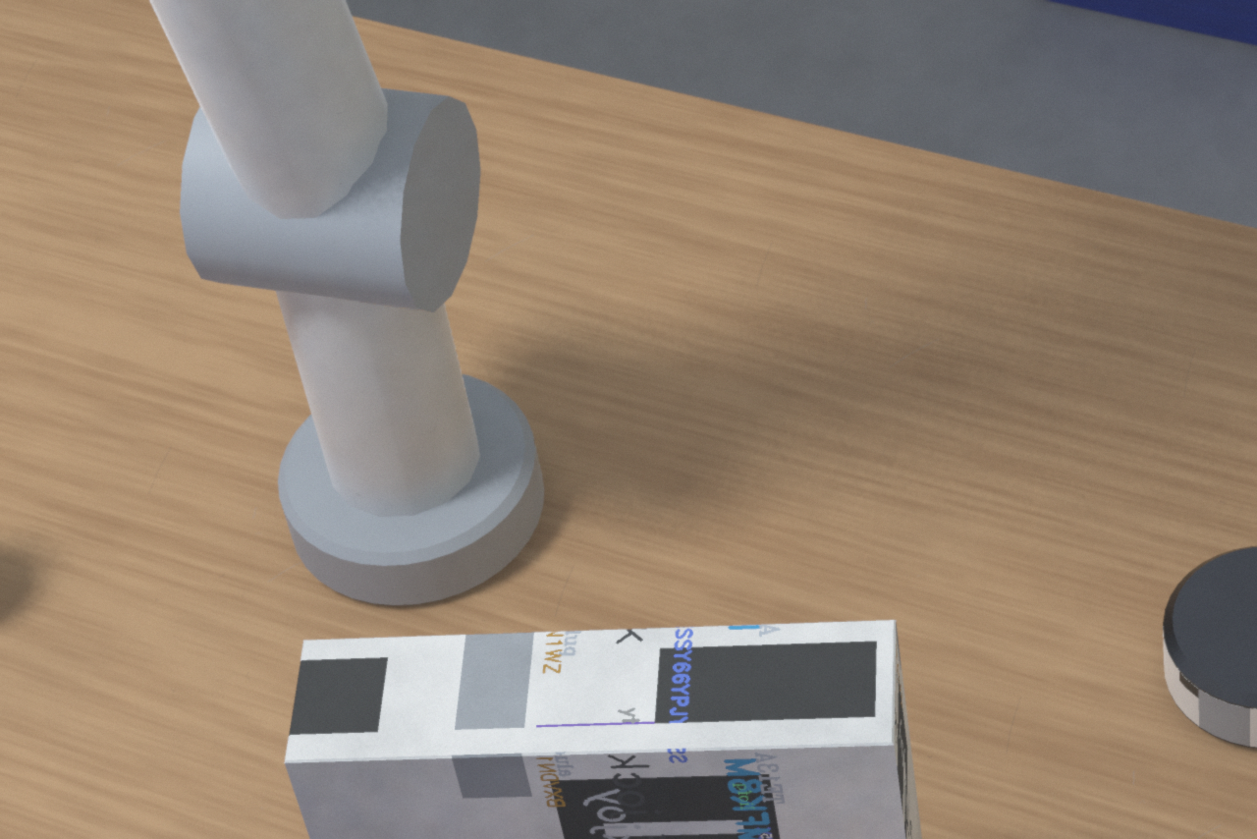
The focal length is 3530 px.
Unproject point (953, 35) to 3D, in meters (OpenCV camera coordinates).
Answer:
(0.281, -0.332, 3.061)

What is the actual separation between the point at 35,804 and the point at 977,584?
1.351ft

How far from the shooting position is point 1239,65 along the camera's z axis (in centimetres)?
298.9

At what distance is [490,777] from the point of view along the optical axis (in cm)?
128.8

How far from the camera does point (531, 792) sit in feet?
4.244

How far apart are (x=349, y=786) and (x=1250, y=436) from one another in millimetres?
468

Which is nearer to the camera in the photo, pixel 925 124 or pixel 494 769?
pixel 494 769

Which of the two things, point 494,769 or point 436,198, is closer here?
point 494,769

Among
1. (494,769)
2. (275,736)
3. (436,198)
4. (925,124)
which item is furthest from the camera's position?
(925,124)

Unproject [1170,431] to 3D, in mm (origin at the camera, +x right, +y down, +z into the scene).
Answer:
(239, 5, 1555)

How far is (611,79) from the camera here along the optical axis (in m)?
1.760

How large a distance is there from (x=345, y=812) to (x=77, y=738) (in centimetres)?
24.8

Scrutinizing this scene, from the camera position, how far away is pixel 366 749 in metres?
1.288

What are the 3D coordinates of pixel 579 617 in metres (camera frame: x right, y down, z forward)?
(-0.021, 0.086, 1.528)

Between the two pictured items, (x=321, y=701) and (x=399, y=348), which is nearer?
(x=321, y=701)

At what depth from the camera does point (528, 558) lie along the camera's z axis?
5.101ft

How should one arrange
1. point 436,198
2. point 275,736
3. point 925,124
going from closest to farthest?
point 436,198 → point 275,736 → point 925,124

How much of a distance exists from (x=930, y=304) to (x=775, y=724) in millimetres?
401

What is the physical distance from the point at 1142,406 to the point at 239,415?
41.5cm

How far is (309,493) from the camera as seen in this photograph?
1550 mm

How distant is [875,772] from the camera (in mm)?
1272

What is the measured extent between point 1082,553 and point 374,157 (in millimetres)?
359

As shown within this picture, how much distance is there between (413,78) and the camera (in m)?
1.780
